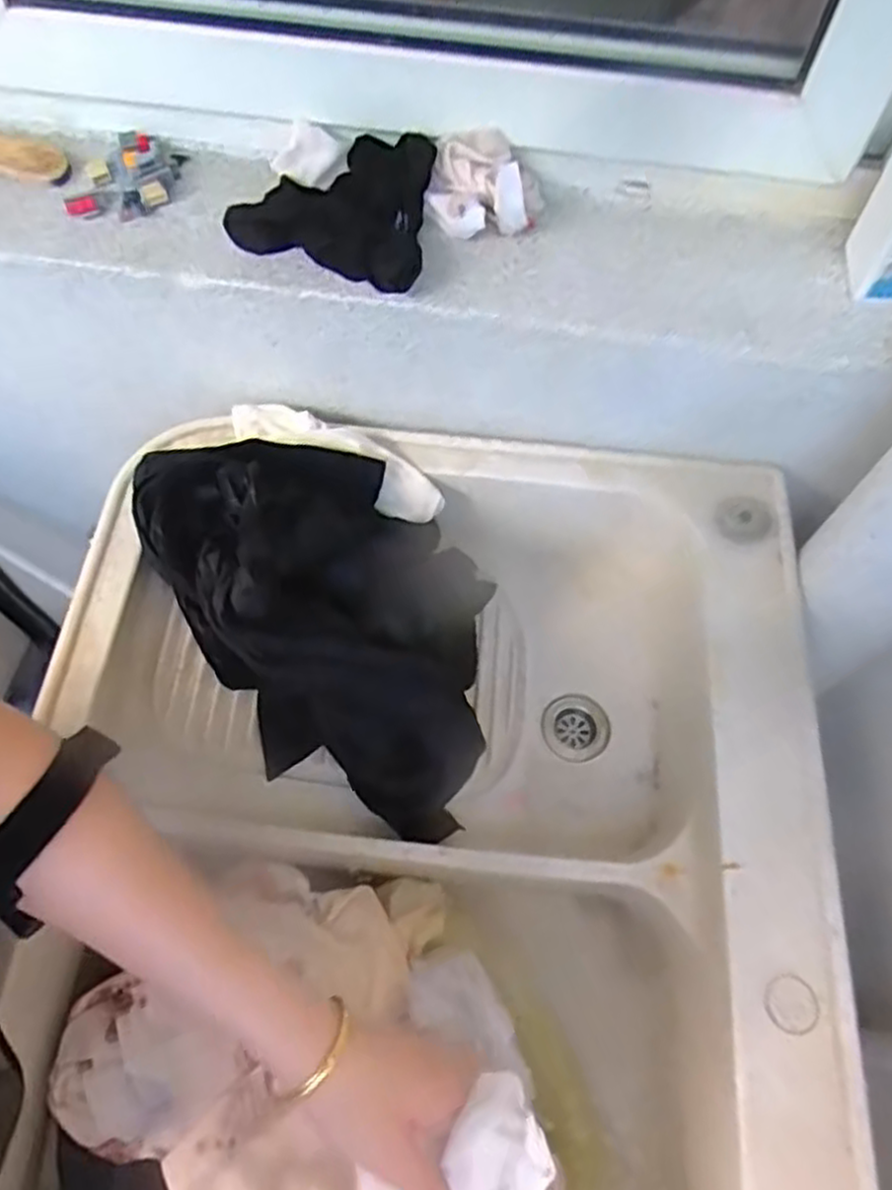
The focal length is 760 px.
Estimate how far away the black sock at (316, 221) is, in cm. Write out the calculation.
Edges: (224, 215), (423, 215)
True size ≈ 15.8 cm
Size in pixels = 423 − 224 = 199 px
Distance from the camera = focal length × true size / size in pixels = 760 × 15.8 / 199 = 60.3 cm
